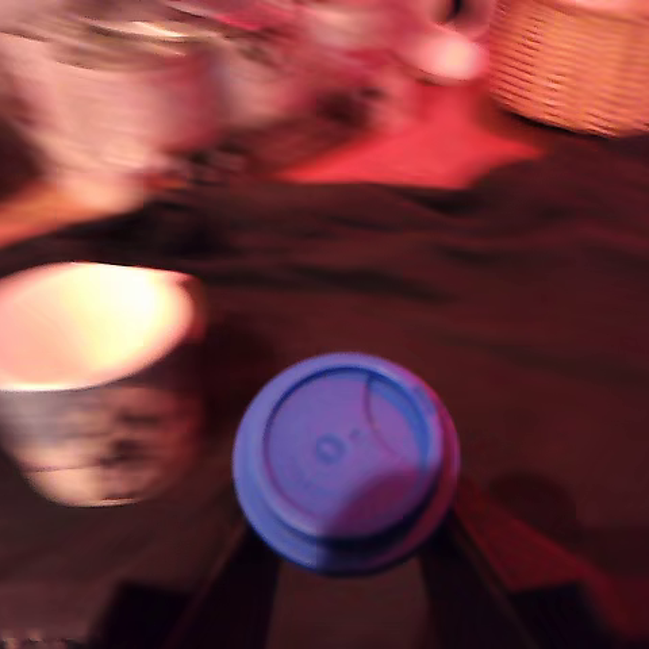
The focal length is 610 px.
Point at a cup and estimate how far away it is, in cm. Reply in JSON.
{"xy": [75, 357], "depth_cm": 29.6}
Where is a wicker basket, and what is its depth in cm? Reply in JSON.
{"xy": [611, 68], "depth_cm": 51.1}
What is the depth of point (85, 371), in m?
0.303
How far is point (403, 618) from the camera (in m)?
0.232
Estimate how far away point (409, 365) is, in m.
0.337
